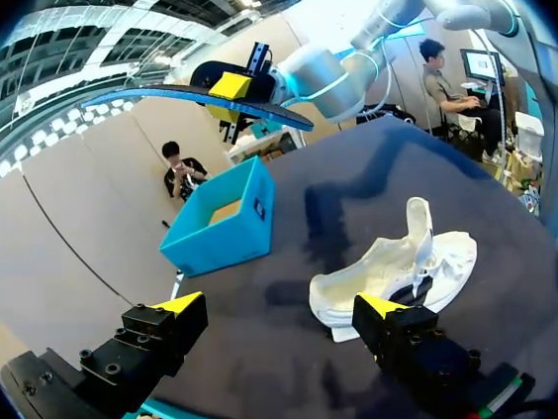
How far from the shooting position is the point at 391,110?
146.1 centimetres

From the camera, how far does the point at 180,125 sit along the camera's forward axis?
89.45 inches

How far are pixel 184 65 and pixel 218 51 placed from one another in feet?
14.321

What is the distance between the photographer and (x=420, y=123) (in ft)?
5.763

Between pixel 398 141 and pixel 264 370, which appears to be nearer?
pixel 264 370

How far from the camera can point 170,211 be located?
2.131m

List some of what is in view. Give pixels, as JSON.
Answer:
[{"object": "shoe", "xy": [402, 267]}]

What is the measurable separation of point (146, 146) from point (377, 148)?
7.714 ft

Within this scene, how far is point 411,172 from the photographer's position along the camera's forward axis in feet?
1.637

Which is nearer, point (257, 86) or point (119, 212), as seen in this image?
point (257, 86)

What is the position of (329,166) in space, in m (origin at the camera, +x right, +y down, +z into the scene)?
(0.185, -0.156, 0.736)

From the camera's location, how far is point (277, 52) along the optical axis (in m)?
1.807

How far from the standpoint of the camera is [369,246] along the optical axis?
1.304 feet

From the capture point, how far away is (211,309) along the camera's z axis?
0.456 metres

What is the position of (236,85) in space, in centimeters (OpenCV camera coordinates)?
(-3.5, -10.3, 15.1)

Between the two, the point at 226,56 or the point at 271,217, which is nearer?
the point at 271,217

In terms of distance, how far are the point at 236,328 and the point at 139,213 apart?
1.851 metres

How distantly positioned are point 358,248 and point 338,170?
35.5 cm
